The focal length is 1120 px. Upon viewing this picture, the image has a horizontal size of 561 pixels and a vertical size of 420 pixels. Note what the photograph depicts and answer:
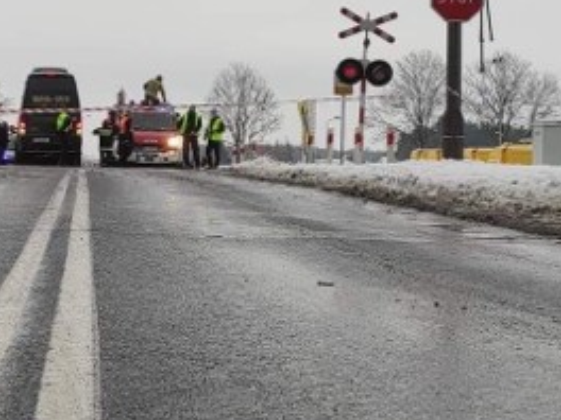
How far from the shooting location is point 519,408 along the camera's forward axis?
3114 millimetres

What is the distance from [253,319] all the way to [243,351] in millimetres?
639

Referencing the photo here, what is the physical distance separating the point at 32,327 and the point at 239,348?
76 centimetres

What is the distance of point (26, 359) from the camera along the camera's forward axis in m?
3.35

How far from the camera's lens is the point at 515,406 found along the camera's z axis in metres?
3.14

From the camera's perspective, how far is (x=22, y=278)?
206 inches

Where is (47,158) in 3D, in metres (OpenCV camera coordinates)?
(-7.77, -1.72, 36.92)

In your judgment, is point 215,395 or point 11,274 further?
point 11,274

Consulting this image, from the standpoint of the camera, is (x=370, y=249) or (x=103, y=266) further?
(x=370, y=249)

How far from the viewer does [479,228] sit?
9.84 metres

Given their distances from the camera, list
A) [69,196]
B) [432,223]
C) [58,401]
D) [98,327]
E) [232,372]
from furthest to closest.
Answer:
[69,196], [432,223], [98,327], [232,372], [58,401]

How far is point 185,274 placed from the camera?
5637 mm

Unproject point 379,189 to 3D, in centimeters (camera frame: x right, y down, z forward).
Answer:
(128, -28, 1551)

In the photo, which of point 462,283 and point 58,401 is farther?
point 462,283

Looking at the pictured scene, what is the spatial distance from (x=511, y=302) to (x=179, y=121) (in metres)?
29.9

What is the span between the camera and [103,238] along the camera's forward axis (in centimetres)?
750

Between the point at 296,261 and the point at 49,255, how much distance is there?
54.9 inches

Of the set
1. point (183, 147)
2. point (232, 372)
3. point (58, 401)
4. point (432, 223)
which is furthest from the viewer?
point (183, 147)

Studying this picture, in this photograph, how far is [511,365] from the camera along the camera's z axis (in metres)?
3.69

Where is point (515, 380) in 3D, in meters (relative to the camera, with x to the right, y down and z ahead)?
(0.66, 0.49, 3.47)

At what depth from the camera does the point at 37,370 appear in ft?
10.5

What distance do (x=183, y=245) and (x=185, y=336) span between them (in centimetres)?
332

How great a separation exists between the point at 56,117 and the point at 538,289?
101 feet
